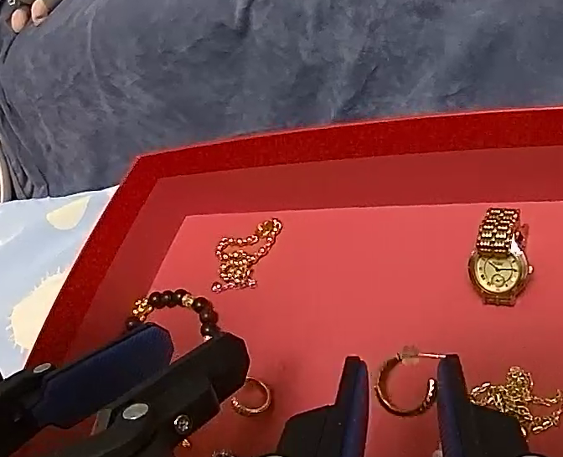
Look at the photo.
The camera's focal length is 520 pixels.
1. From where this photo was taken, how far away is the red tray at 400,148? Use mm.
200
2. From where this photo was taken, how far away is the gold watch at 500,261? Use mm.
169
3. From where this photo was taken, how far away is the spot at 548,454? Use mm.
134
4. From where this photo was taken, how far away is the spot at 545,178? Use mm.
181
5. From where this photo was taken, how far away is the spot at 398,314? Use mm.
194
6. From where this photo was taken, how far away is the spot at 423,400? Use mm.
167
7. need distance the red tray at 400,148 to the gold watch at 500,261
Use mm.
61
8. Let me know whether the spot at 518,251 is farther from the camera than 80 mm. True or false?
True
